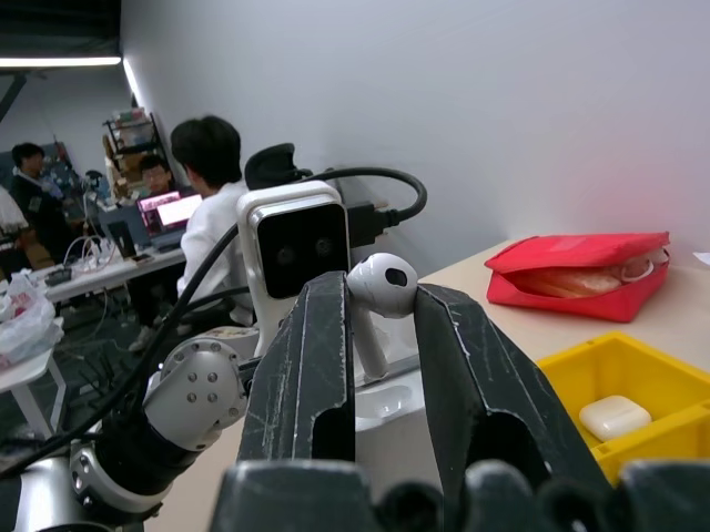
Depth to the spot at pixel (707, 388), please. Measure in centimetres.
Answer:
33.0 centimetres
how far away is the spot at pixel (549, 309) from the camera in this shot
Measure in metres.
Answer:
0.634 metres
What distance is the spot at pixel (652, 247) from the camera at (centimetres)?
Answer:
60.4 centimetres
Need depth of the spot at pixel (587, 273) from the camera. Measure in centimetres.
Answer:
60.9 centimetres
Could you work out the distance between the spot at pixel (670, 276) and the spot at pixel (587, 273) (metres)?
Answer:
0.167 metres
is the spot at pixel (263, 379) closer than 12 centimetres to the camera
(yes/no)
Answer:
yes
